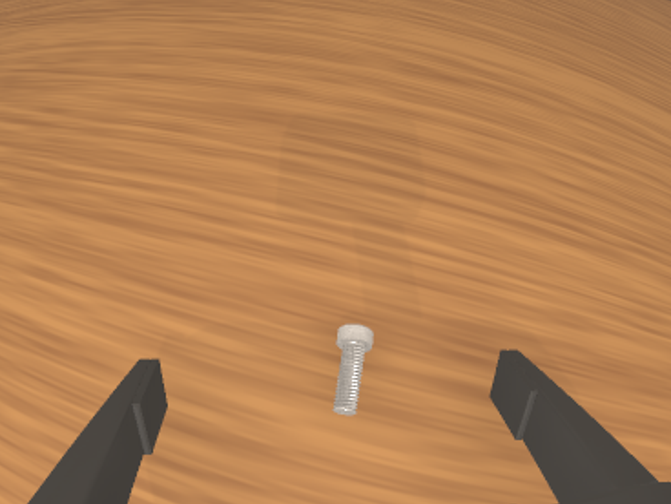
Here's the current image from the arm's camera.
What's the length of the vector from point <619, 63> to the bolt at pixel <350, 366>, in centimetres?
around 25.1 centimetres
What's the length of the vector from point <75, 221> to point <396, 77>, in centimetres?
around 14.1 centimetres
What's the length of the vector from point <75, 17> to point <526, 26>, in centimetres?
around 26.6 centimetres
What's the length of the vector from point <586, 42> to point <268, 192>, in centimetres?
around 22.5 centimetres
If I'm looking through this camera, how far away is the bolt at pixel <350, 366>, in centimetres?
around 11.0 centimetres
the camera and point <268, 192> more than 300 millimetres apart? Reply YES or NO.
NO
